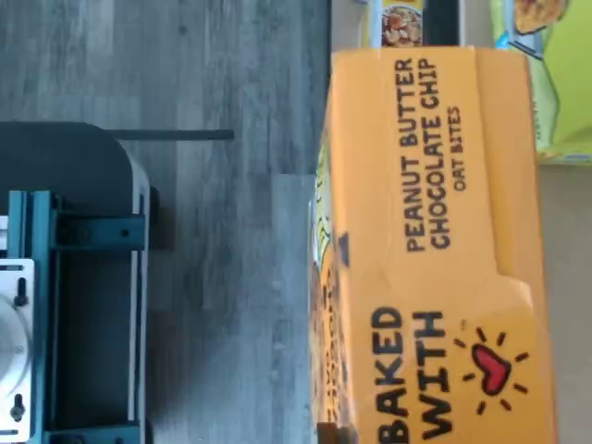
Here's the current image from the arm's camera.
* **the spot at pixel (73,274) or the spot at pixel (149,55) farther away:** The spot at pixel (149,55)
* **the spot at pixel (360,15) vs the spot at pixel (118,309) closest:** The spot at pixel (118,309)
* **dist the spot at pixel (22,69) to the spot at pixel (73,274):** 55 cm
